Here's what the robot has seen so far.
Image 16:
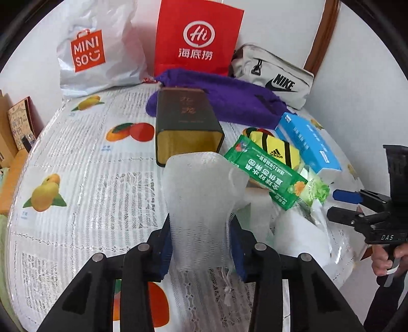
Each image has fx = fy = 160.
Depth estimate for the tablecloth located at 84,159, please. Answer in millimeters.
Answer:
185 mm
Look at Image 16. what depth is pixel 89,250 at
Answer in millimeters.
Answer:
121 mm
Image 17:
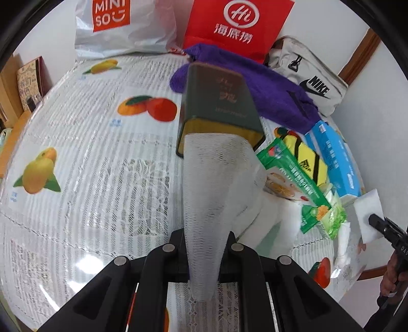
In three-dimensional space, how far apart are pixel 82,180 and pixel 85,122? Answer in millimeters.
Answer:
87 mm
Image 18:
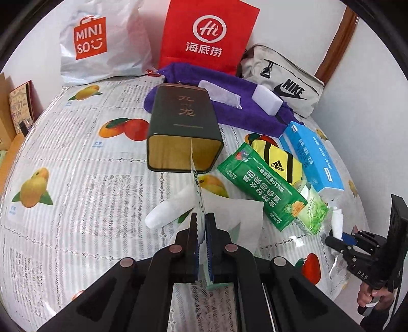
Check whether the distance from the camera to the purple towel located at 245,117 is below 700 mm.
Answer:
yep
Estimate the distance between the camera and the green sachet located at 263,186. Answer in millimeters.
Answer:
196 mm
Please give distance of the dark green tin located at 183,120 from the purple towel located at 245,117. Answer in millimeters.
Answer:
156 mm
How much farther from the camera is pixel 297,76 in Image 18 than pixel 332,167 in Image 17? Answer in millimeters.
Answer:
176 mm
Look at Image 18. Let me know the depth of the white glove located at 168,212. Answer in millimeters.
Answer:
152 mm
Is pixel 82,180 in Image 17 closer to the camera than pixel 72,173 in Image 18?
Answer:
yep
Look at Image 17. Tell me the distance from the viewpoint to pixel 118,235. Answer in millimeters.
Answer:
117 mm
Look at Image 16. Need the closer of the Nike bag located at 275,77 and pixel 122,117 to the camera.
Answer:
pixel 122,117
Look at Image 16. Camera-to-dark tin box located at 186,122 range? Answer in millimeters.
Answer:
170 mm
